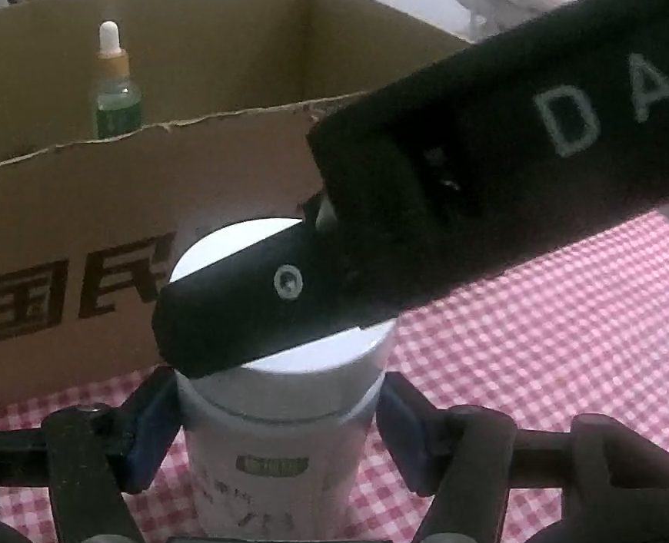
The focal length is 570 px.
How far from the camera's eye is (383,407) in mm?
122

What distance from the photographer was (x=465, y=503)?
0.075 meters

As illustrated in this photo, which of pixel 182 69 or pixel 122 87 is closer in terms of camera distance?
pixel 122 87

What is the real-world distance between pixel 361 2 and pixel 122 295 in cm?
23.6

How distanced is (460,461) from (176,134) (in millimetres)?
123

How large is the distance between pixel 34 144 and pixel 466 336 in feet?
0.937

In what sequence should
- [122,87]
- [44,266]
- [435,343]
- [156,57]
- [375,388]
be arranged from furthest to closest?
[156,57] > [122,87] > [435,343] > [44,266] > [375,388]

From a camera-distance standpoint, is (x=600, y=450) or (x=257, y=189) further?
(x=257, y=189)

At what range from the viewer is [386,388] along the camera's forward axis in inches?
4.83

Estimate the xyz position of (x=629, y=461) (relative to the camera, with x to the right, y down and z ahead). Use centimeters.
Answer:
(4.9, 3.2, 8.4)

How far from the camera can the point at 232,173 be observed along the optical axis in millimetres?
184

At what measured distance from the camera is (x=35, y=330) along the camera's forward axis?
0.182m

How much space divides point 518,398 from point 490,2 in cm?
66.0

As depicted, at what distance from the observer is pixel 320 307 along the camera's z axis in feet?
0.263

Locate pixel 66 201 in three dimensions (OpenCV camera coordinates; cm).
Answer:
(-7.9, -2.1, 15.8)

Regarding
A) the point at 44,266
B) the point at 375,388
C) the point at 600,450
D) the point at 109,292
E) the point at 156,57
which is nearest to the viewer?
the point at 600,450

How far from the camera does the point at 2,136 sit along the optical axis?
1.038 feet

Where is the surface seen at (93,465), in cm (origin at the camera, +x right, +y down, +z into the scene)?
(-3.7, 3.1, 8.1)

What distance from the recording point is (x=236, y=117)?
0.560 feet

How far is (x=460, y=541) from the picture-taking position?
0.066 m

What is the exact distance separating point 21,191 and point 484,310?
0.212 metres

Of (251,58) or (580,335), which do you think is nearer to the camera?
(580,335)

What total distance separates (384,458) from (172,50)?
0.929ft
